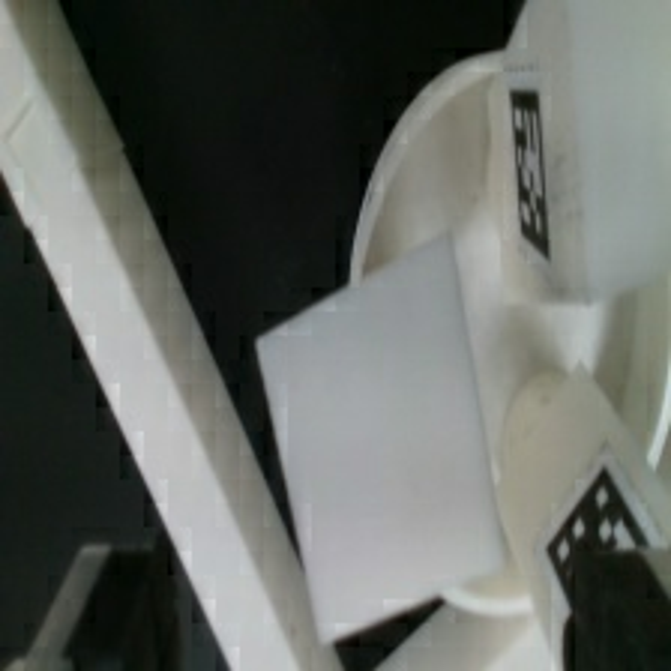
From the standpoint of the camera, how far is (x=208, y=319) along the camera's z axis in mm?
179

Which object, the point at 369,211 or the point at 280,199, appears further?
the point at 280,199

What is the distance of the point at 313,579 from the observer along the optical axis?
0.287 feet

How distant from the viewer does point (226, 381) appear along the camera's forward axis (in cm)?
18.3

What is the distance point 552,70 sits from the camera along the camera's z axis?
86 mm

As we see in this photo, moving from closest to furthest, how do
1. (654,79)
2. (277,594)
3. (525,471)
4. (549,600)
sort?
(654,79) → (549,600) → (525,471) → (277,594)

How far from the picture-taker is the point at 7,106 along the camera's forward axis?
0.14m

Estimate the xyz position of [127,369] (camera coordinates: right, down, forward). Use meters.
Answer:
(-0.067, 0.007, 0.150)

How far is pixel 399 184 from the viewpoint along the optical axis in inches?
6.07

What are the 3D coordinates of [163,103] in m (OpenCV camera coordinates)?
(-0.063, -0.045, 0.168)

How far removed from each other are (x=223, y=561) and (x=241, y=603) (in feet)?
0.04

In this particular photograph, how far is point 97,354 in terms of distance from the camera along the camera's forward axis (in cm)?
15.0

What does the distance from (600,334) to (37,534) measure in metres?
0.22

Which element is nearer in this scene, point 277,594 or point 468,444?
point 468,444

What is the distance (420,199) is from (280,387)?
0.09 m

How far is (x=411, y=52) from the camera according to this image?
0.16 meters

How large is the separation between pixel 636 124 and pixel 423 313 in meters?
0.04

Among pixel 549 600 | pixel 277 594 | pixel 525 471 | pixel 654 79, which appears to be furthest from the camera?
pixel 277 594

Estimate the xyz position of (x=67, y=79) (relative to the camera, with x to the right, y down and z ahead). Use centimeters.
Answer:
(-8.8, -4.5, 15.3)

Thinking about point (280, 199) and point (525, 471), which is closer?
point (525, 471)

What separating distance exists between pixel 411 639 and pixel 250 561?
0.246 ft

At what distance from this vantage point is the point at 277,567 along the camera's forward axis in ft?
0.57
